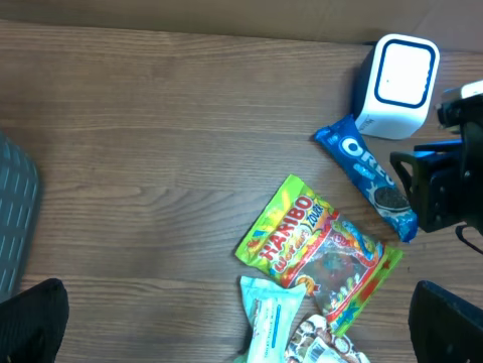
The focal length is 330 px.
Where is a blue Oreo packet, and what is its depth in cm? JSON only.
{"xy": [339, 137], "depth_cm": 45.9}
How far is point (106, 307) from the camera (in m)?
0.424
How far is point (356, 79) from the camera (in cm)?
52.1
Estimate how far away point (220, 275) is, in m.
0.441
